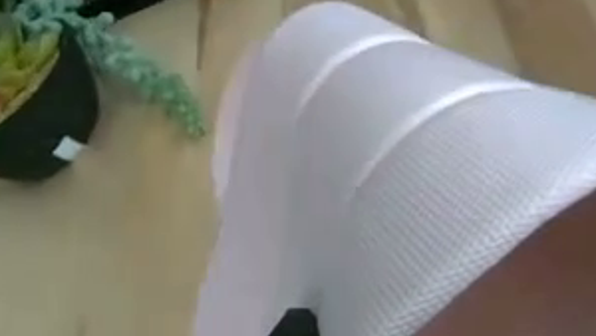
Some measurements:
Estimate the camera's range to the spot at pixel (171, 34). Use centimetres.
41.8 centimetres
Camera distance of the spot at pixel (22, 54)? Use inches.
13.2 inches
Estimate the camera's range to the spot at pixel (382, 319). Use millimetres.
83 millimetres
